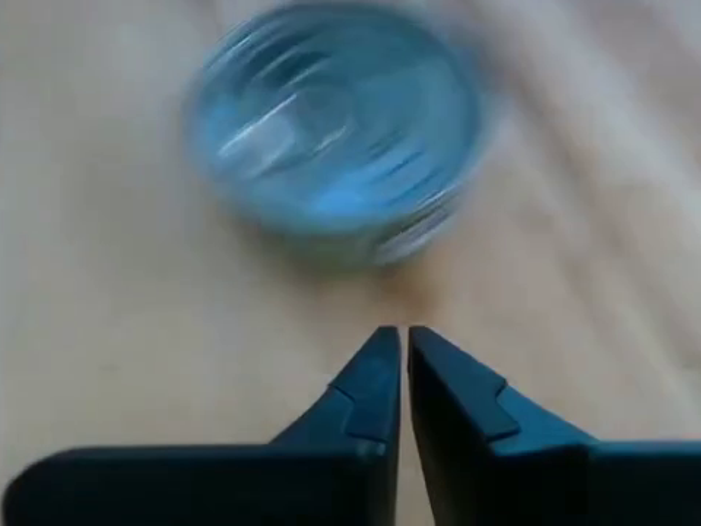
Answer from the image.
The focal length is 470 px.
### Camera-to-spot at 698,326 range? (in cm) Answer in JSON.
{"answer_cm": 13.5}

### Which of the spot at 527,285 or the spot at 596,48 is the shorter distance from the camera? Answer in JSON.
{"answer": "spot at 527,285"}

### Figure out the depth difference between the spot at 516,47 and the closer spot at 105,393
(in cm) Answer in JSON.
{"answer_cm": 5.0}

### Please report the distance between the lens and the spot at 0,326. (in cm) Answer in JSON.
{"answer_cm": 14.2}

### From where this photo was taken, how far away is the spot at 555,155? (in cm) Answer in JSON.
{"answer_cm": 16.1}

